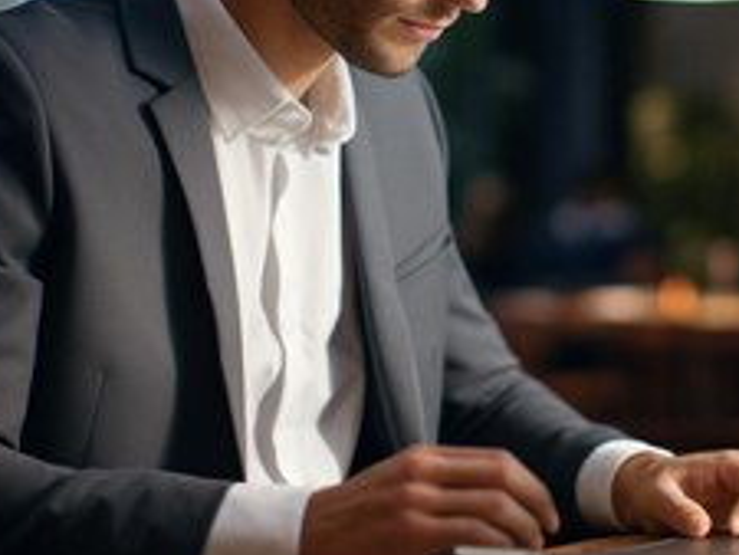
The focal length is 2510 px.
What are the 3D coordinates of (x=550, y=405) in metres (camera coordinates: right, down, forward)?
(0.21, 0.15, 2.88)

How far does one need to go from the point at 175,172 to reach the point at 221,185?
9 cm

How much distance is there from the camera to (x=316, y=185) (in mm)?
2660

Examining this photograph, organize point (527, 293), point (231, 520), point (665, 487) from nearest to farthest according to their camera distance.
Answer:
point (231, 520)
point (665, 487)
point (527, 293)

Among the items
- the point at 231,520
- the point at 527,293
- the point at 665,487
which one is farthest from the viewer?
the point at 527,293

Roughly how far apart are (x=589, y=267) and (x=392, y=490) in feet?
33.6

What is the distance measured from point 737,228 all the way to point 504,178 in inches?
70.2

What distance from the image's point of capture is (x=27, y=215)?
232cm

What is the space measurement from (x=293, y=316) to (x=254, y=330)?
76 millimetres

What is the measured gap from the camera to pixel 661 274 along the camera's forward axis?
42.3 ft

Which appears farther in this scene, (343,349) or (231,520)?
(343,349)

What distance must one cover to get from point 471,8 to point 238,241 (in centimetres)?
35

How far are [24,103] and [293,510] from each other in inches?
20.1

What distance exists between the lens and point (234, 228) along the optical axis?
256 centimetres

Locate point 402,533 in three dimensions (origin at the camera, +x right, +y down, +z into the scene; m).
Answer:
(0.03, 0.20, 1.98)

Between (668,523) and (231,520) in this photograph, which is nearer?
(231,520)

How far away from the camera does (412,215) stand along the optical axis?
2.81 meters

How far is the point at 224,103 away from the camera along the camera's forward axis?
254 cm

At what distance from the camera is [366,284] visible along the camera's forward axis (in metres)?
2.64

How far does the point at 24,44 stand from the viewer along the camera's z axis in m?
2.40

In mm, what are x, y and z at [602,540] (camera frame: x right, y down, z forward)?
(233, 263, 2508)

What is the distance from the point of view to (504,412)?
2882mm

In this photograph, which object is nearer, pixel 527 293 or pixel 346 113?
pixel 346 113
